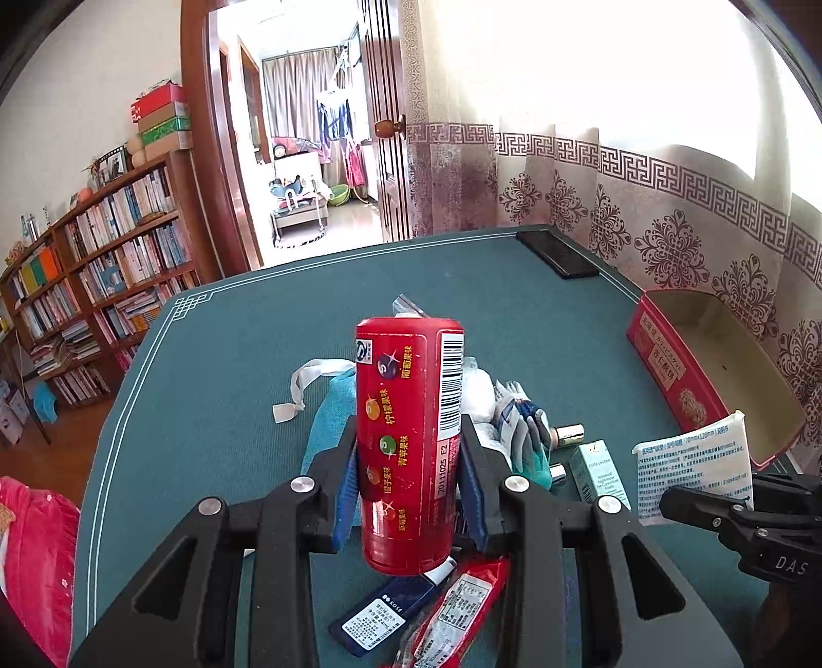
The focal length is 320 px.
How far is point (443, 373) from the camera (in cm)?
9.2
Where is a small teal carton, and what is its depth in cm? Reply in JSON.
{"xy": [601, 473], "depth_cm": 17.9}
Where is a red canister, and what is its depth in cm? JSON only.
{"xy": [409, 437], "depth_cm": 8.9}
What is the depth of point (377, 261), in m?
0.48
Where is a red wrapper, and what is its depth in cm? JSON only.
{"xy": [458, 607], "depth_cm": 12.6}
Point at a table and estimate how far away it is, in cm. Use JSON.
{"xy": [231, 360], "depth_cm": 33.1}
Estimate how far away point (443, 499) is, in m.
0.09
